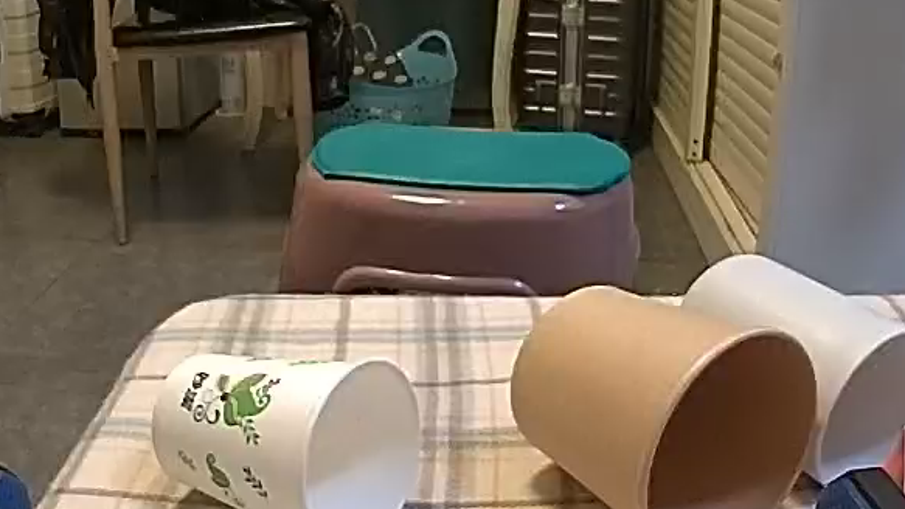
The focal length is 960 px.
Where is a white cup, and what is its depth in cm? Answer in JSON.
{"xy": [312, 452], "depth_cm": 30.0}
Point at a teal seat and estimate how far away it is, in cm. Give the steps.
Position in the image: (441, 157)
Opposite edges: (314, 150), (629, 167)
Size in the image = sqrt((629 - 314)^2 + (167 - 150)^2) = 315 px
Physical size: about 30.8 cm
Distance = focal length * physical size / size in the image = 960 * 30.8 / 315 = 93.9 cm
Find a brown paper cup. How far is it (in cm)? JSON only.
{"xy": [727, 410], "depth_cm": 34.3}
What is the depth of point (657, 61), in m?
2.539
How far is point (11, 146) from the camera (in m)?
2.638
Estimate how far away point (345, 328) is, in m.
0.491
